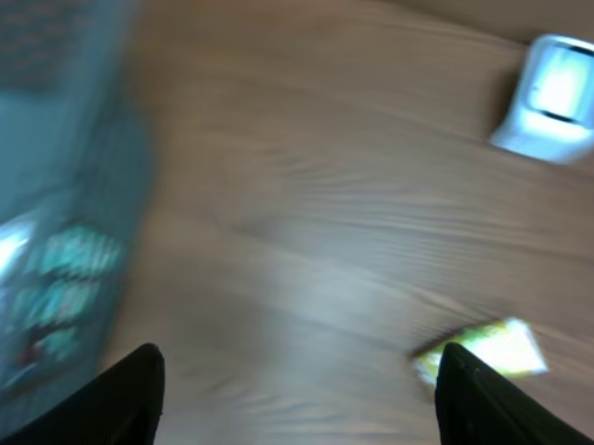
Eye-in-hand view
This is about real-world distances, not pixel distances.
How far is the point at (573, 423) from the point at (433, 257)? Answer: 254 millimetres.
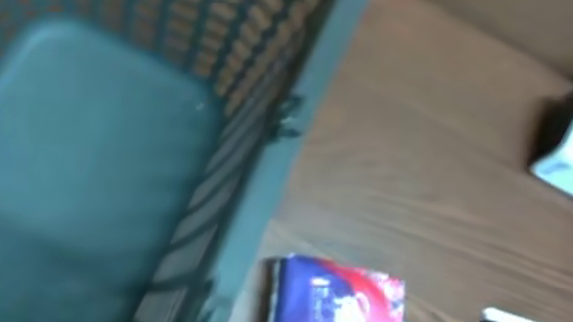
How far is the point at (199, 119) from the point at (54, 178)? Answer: 158 millimetres.
